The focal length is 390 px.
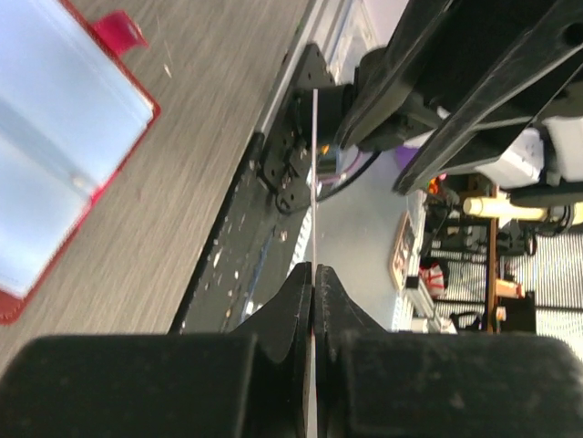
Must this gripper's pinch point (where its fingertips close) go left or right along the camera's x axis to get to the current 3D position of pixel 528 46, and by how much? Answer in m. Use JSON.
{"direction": "right", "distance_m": 0.076}

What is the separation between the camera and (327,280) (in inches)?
4.58

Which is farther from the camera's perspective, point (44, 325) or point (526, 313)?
point (526, 313)

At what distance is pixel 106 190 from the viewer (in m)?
0.249

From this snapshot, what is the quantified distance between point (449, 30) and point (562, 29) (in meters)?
0.041

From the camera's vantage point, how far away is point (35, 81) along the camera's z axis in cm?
20.9

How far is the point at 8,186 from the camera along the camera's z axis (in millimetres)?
198

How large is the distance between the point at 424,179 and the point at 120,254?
0.640ft

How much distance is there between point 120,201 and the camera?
10.08 inches

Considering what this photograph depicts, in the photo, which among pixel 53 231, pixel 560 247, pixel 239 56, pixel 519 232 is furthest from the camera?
pixel 560 247

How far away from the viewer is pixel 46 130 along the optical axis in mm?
213

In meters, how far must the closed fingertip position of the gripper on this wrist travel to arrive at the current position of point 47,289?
0.155

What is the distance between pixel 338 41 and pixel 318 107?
19.6cm

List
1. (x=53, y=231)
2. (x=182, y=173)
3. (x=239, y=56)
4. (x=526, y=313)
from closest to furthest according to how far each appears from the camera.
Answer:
(x=53, y=231) < (x=182, y=173) < (x=239, y=56) < (x=526, y=313)

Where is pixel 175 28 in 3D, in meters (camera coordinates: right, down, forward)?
(-0.086, -0.141, 0.298)

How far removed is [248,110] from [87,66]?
0.517ft

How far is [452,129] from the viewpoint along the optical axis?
136 mm

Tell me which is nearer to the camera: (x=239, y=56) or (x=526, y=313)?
(x=239, y=56)

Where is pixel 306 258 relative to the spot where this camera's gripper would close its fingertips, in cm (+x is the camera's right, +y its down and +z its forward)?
(1.1, 2.6, 29.9)

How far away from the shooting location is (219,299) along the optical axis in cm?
32.9

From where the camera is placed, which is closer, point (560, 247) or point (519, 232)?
point (519, 232)

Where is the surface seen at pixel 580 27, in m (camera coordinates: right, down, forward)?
(0.102, -0.067, 0.131)

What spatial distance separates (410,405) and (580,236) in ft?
15.271

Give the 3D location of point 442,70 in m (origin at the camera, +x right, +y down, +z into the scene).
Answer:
(0.066, -0.065, 0.167)

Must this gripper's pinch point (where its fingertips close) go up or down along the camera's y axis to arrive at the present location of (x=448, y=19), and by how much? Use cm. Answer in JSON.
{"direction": "up", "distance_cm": 9.7}

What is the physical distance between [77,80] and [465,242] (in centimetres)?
337.7

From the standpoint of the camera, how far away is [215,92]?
13.08 inches
